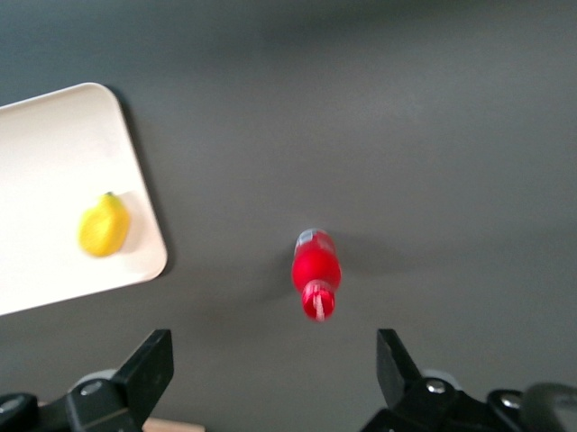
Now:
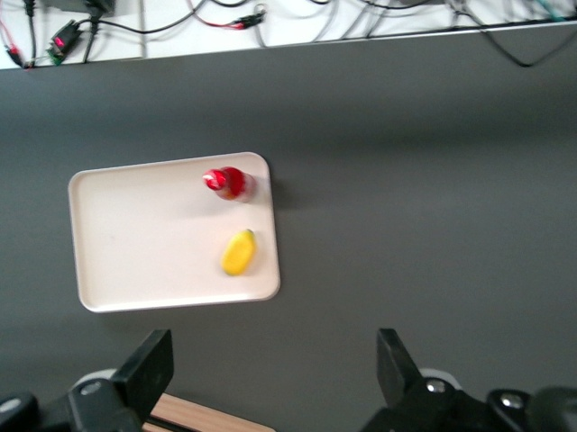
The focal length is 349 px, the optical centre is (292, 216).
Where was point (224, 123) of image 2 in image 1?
[40, 45]
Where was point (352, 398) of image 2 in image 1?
[290, 378]
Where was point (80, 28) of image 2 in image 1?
out of view
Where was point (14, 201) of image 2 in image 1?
out of view
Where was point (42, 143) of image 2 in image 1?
out of view
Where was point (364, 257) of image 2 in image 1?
[274, 203]
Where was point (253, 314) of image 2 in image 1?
[146, 298]
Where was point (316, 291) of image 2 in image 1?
[220, 256]
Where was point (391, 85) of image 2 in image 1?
out of view
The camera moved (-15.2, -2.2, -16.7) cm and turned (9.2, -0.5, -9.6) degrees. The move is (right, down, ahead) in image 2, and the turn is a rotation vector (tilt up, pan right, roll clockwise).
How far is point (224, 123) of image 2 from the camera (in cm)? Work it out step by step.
In image 1: (40, 45)
Lens distortion: small
With the camera's turn undone = (40, 45) rotated by (-9.2, 0.5, 9.6) degrees = (87, 75)
Parallax in x = 87 − 224 = -137 px
Pixels from centre = 87 − 292 = -205 px
Depth = (focal length × move right − pixels from centre × move ahead) / parallax = (349 × (-15.2) − (-205) × (-16.7)) / (-137) = (-5304.8 − 3423.5) / (-137) = -8728.3 / (-137) = 63.7 cm
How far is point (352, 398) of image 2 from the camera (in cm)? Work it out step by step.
In image 1: (290, 378)
Lens distortion: small
With the camera's turn undone = (290, 378) rotated by (-9.2, 0.5, 9.6) degrees = (258, 449)
Parallax in x = 258 − 352 = -94 px
Pixels from centre = 258 − 292 = -34 px
Depth = (focal length × move right − pixels from centre × move ahead) / parallax = (349 × (-15.2) − (-34) × (-16.7)) / (-94) = (-5304.8 − 567.8) / (-94) = -5872.6 / (-94) = 62.5 cm
